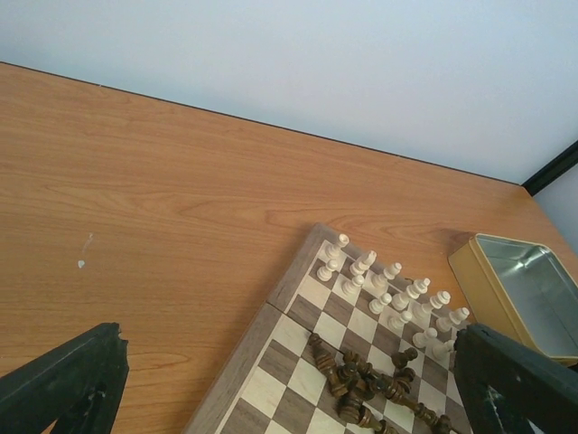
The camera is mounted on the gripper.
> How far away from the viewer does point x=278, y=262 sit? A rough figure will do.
The depth is 42 centimetres.
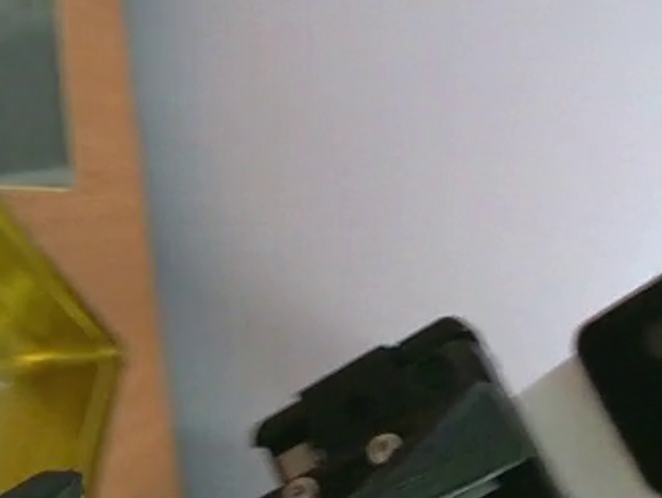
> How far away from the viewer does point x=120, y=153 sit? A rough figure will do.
The depth is 70 centimetres.
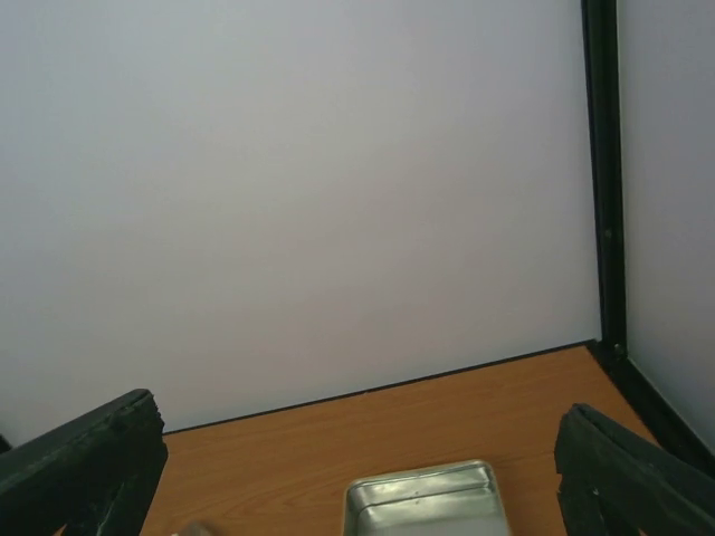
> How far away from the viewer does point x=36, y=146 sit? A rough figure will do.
The depth is 62 centimetres.
